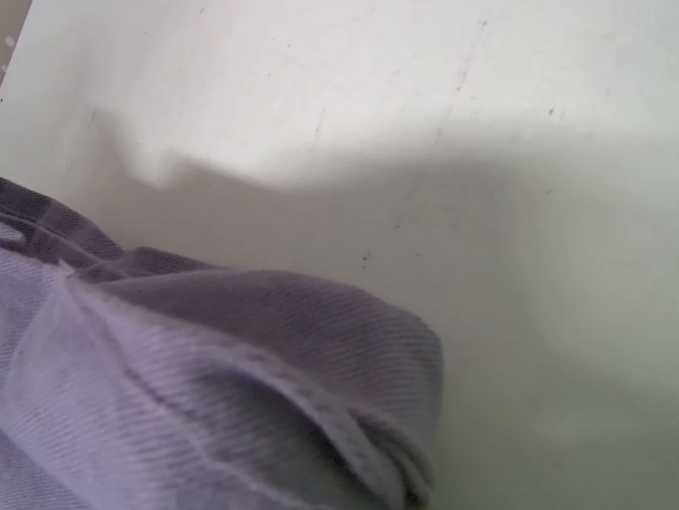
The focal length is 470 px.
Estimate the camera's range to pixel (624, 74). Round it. Its depth is about 11 cm.
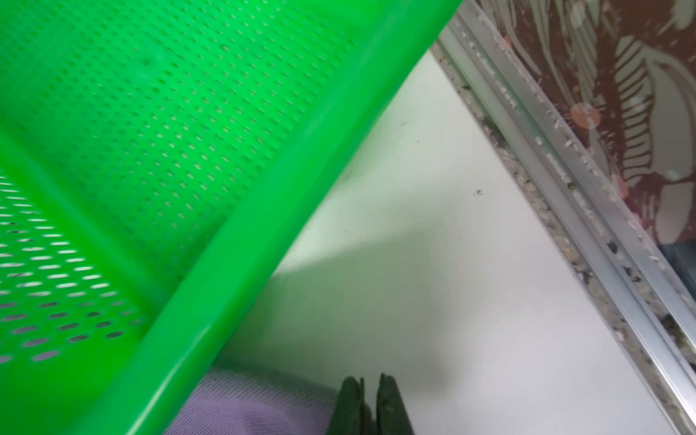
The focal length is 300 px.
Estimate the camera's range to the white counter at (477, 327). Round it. Its depth is about 14 cm.
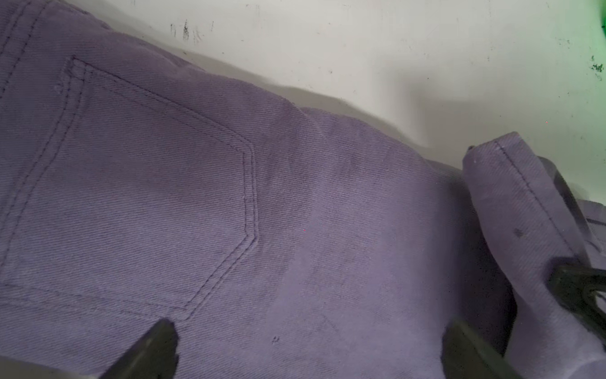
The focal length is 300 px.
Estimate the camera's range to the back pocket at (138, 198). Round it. Its depth is about 19 cm.
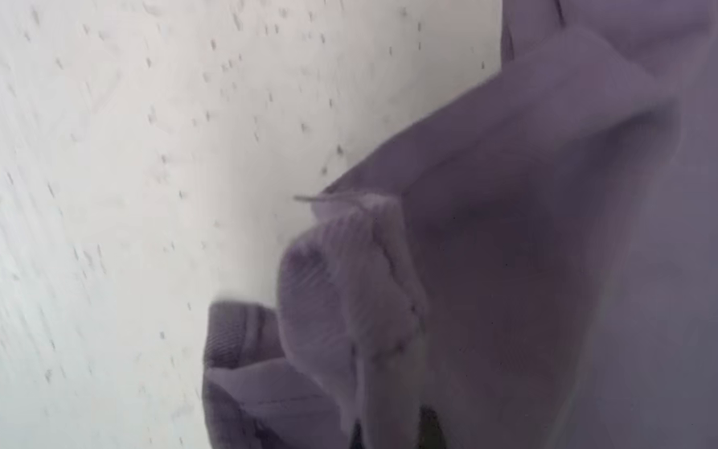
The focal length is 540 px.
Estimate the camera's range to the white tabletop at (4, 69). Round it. Its depth is about 18 cm.
